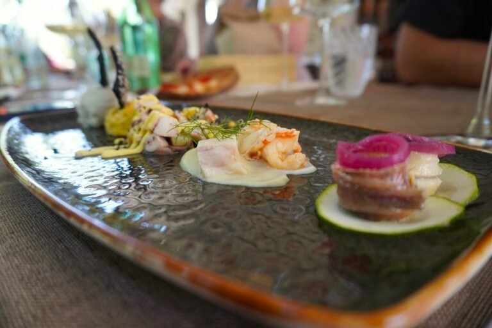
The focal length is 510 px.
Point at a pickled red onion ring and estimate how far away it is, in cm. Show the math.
Position in the image: (373, 152)
Endpoints: (337, 156), (409, 148)
Size in pixels = sqrt((409 - 337)^2 + (156 - 148)^2) = 72 px
Physical size: about 2.9 cm
Distance = focal length * physical size / size in pixels = 510 * 2.9 / 72 = 20.5 cm
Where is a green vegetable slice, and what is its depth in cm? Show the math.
Position in the image: (410, 224)
Endpoints: (317, 213), (460, 214)
Size in pixels = sqrt((460 - 317)^2 + (214 - 213)^2) = 143 px
Physical size: about 5.4 cm
Distance = focal length * physical size / size in pixels = 510 * 5.4 / 143 = 19.3 cm
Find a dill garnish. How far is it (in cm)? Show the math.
Position in the image: (217, 127)
Endpoints: (178, 134), (261, 118)
Size in pixels = sqrt((261 - 178)^2 + (134 - 118)^2) = 85 px
Physical size: about 4.6 cm
Distance = focal length * physical size / size in pixels = 510 * 4.6 / 85 = 27.6 cm
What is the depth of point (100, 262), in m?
0.191
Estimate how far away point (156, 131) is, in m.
0.284
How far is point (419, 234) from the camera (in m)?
0.182
